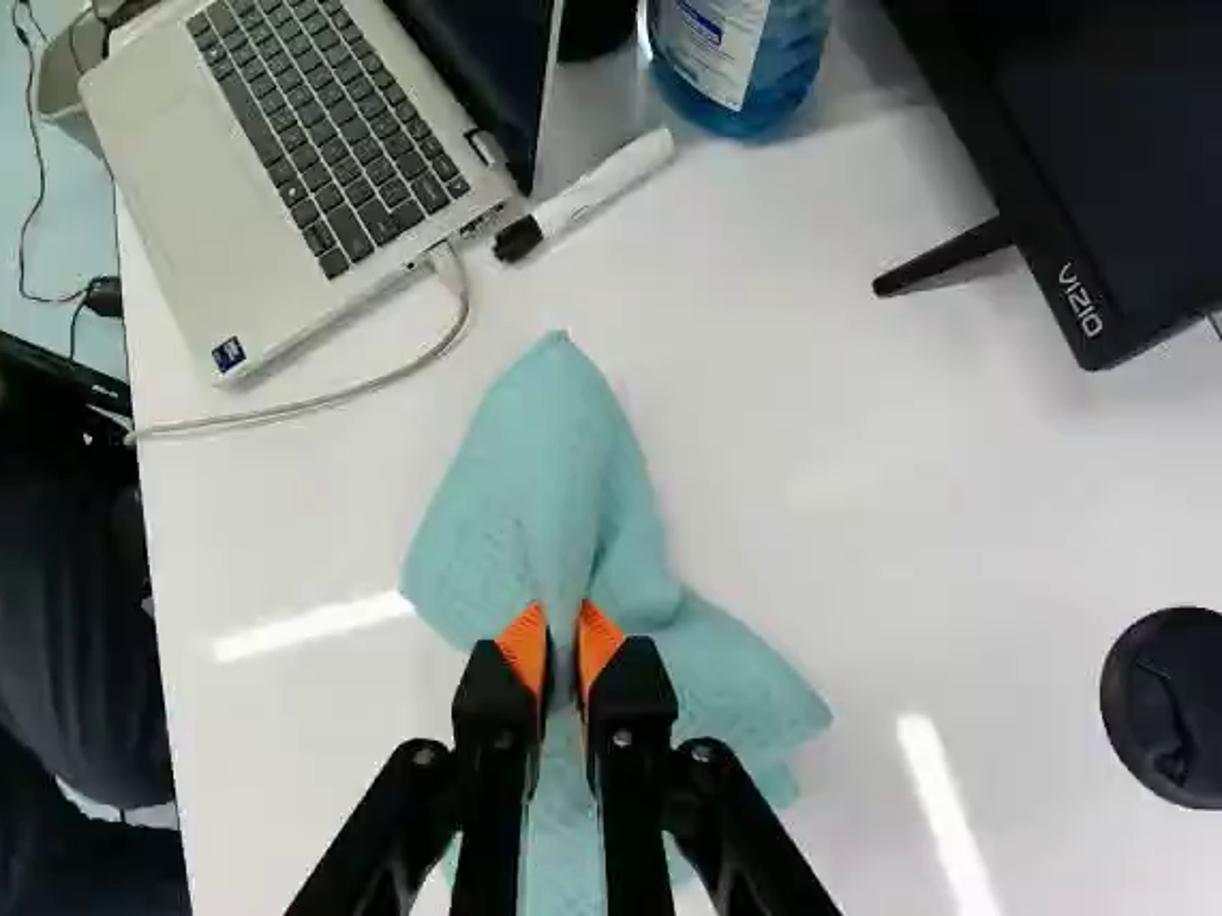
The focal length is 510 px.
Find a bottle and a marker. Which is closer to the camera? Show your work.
Bottle: pixel (735, 63), depth ≈ 25.5 cm
Marker: pixel (645, 155), depth ≈ 28.7 cm
Comparison: 25.5 < 28.7
Answer: bottle
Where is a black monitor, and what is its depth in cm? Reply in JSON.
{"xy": [1081, 105], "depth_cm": 18.2}
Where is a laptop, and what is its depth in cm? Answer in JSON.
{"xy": [296, 144], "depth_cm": 32.1}
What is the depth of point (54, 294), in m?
1.367
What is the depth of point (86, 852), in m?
0.490
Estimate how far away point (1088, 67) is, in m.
0.175
